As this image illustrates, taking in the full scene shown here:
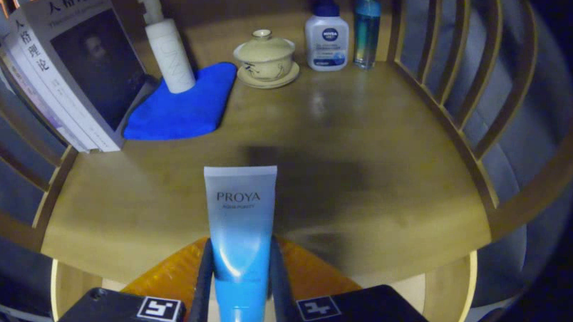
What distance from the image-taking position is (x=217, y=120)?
25.6 centimetres

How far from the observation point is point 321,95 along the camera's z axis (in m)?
0.288

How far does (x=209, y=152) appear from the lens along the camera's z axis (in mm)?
235

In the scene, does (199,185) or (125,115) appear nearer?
(199,185)

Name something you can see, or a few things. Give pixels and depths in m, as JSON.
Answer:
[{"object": "wooden counter", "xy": [352, 174], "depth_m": 0.209}]

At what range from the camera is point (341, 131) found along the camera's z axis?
0.246 m

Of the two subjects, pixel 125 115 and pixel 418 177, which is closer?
pixel 418 177

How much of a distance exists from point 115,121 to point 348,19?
370 millimetres

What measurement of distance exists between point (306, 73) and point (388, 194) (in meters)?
0.236

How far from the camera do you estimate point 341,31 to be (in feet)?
0.848

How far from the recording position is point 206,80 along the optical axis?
0.994 ft

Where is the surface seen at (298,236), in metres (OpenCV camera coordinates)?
(0.011, 0.069, 0.175)

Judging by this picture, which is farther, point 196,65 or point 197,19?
point 196,65

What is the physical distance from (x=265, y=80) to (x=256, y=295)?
10.76 inches

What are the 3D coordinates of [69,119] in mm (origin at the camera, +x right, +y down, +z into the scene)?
(-260, -56, 179)

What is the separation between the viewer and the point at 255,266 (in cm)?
13.0

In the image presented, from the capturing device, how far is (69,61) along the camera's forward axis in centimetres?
13.2

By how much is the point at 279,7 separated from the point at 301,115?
179mm
